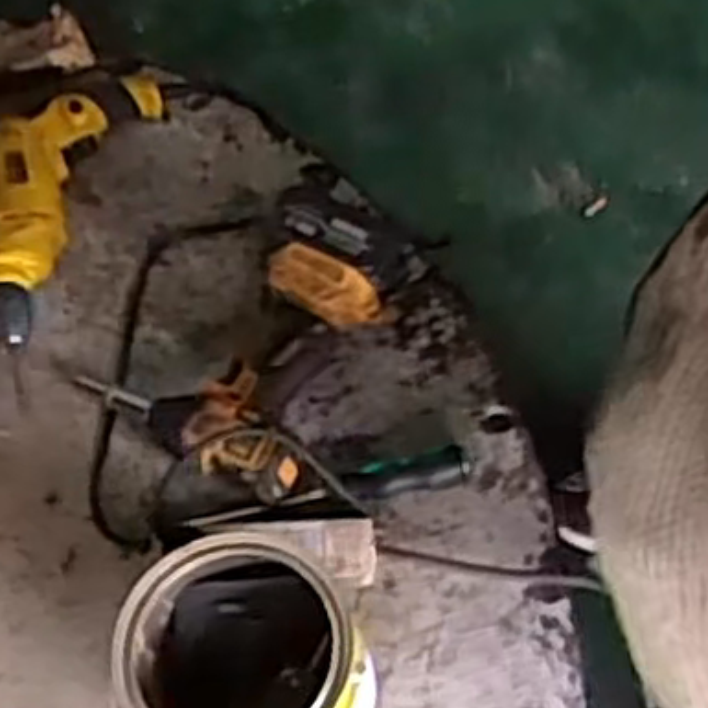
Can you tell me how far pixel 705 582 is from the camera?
0.561 ft

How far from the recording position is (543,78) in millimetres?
1813

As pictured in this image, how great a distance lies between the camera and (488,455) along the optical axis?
41.20 inches

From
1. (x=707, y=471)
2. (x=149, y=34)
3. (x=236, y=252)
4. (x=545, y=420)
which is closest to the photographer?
(x=707, y=471)

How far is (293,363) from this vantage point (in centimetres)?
105.2

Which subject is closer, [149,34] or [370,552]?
[370,552]

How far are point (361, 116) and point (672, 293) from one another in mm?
1653

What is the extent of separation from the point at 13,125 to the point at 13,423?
0.867 feet

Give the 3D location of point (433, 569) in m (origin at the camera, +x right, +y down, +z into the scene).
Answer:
(0.061, 0.167, 1.001)

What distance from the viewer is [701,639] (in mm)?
176

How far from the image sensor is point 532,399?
1.496 metres

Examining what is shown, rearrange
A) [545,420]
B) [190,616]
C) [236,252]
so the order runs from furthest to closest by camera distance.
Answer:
[545,420]
[236,252]
[190,616]

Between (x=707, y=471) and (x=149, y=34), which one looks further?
(x=149, y=34)

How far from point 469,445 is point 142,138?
422mm

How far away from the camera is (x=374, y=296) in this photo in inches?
41.94

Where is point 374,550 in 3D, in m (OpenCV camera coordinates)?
(0.016, 0.152, 0.999)

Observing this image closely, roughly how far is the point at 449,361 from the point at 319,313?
11.6 cm

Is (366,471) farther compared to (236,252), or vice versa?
(236,252)

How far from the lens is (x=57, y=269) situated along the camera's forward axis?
1163mm

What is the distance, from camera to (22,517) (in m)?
1.071

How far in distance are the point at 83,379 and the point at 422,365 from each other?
0.289 meters

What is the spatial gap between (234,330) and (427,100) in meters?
0.777

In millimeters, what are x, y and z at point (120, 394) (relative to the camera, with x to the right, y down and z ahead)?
(-190, 34, 1085)
